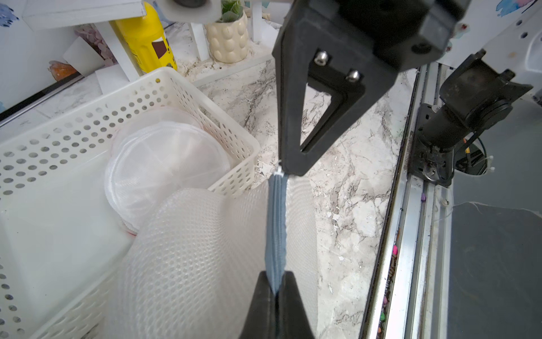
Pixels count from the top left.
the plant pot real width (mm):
92
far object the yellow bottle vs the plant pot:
plant pot
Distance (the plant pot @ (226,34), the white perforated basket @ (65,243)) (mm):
448
